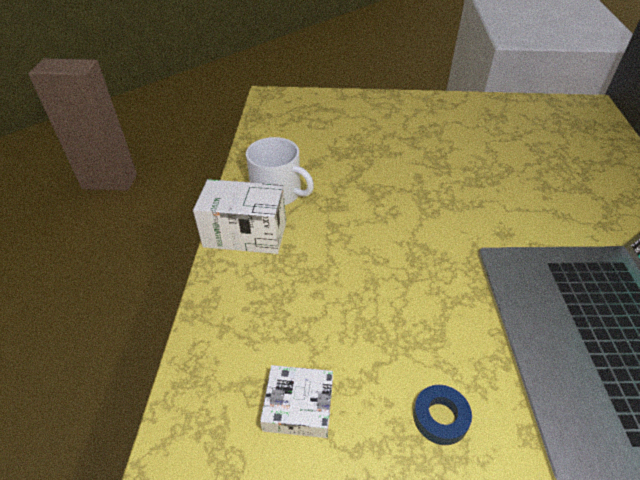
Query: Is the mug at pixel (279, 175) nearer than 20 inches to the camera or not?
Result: No.
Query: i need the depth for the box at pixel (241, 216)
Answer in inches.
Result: 26.5 inches.
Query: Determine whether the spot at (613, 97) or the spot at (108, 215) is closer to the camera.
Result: The spot at (613, 97).
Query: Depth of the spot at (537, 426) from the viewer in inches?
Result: 20.7 inches.
